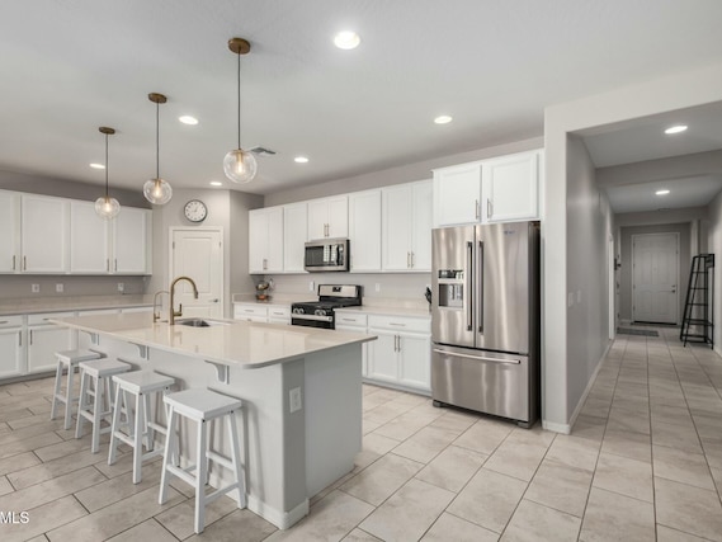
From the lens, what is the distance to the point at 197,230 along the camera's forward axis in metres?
6.06

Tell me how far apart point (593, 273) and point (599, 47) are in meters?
3.02

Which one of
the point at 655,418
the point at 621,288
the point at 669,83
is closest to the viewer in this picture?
the point at 669,83

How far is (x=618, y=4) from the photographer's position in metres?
2.03

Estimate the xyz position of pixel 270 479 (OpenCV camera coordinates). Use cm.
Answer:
(-48, 110, 207)

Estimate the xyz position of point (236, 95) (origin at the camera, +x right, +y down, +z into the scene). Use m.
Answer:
(-0.94, -1.32, 2.96)

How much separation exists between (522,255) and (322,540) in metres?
2.48

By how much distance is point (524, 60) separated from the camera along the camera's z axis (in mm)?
2549

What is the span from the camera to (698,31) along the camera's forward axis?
90.0 inches

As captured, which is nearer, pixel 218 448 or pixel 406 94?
pixel 218 448

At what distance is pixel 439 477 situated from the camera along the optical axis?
2522 mm

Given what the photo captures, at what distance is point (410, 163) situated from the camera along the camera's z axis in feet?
16.0

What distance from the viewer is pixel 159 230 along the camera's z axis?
5992mm

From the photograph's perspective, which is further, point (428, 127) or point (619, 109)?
point (428, 127)

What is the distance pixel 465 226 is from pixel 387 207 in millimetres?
1297

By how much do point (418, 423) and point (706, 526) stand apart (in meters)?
1.84

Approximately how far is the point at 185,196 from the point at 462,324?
4.67 m

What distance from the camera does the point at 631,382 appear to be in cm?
486

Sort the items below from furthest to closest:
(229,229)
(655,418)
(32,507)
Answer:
(229,229) → (655,418) → (32,507)

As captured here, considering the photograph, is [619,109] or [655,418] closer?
[619,109]

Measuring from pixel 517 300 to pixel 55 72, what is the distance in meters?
3.74

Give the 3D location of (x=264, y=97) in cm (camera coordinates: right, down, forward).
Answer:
(-74, -133, 300)

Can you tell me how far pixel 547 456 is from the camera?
2.85 m
